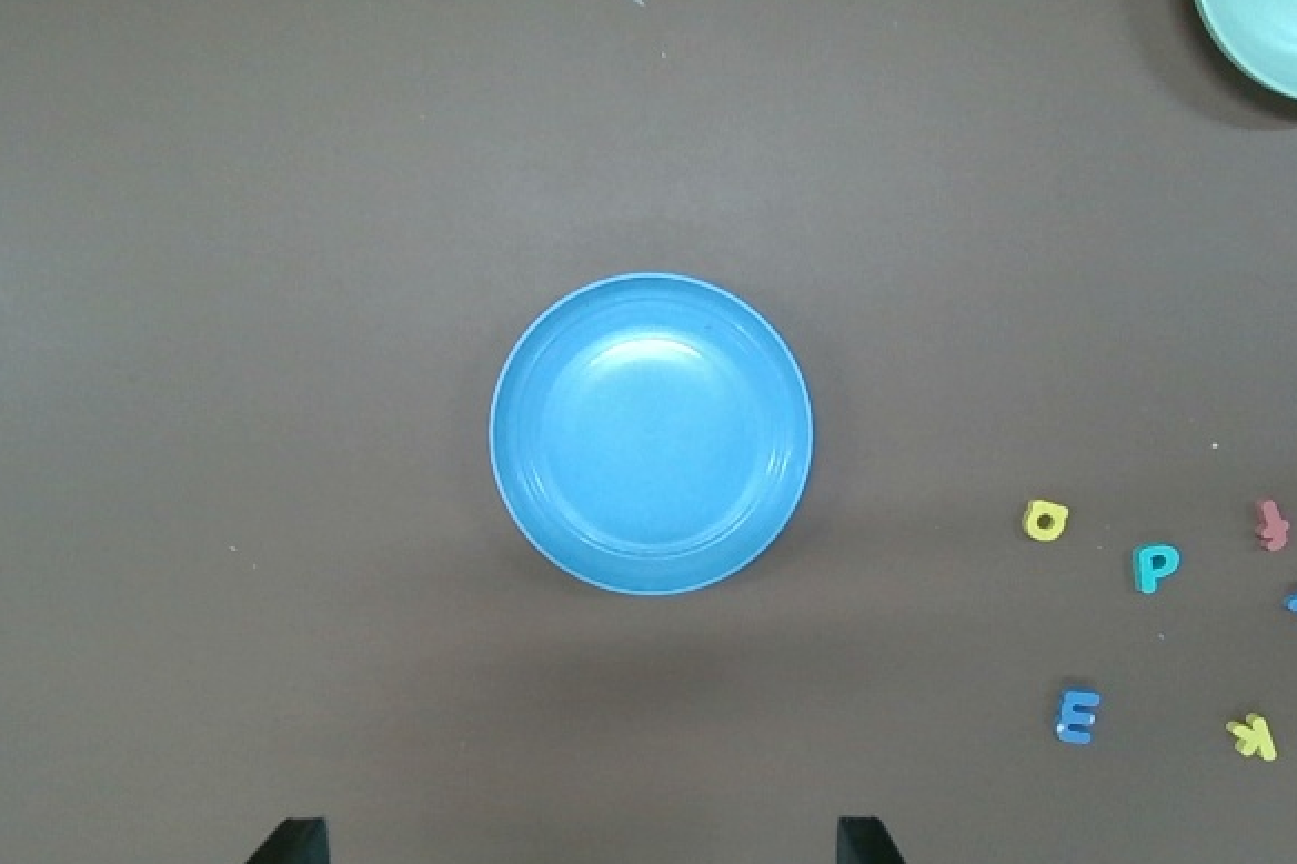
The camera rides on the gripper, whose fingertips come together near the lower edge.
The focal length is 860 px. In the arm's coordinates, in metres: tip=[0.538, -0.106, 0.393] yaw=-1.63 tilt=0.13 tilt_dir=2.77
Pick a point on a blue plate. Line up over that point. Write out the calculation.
Blue plate: pixel (649, 414)
Where the gripper would land: (647, 479)
Error right in the image ≈ 0.002 m
Error up in the image ≈ 0.041 m
Image right, in the arm's axes = (cos(yaw), sin(yaw)) = (cos(-1.63), sin(-1.63)) = (-0.059, -0.998)
Image up, in the arm's axes = (-sin(yaw), cos(yaw)) = (0.998, -0.059)
Move = error right × image right + error up × image up = 0.002 × (-0.059, -0.998) + 0.041 × (0.998, -0.059) = (0.041, -0.004) m
Goal = tip + move = (0.538, -0.106) + (0.041, -0.004) = (0.579, -0.110) m
Distance to move = √(0.041² + (-0.004)²) = 0.041 m
Already lined up (within 0.02 m)? 0.041 ≥ 0.02, so no
